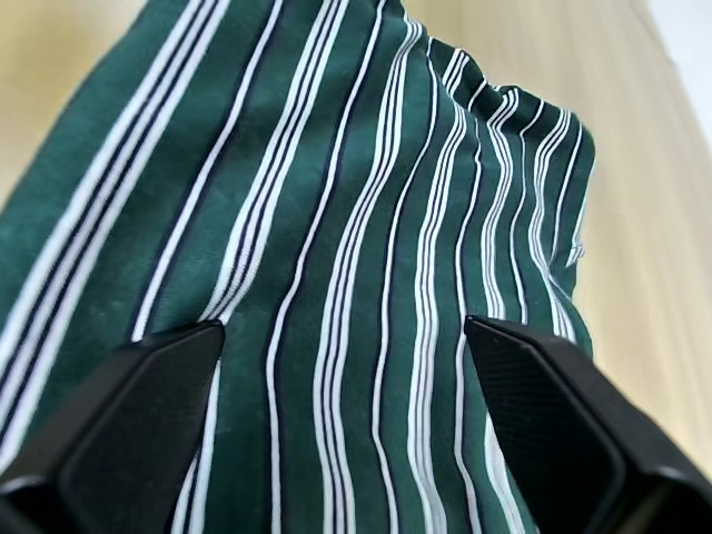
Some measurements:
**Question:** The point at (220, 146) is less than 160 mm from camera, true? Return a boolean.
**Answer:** True

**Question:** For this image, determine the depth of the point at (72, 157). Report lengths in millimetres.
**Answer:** 85 mm.

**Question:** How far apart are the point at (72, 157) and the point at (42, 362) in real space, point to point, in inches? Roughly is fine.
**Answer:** Looks like 2 in.

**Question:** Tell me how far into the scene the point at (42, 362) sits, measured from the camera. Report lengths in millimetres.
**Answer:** Roughly 77 mm.

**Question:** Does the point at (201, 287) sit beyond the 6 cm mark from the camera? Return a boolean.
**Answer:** True

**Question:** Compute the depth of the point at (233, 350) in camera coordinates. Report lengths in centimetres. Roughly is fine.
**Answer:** Roughly 9 cm from the viewpoint.

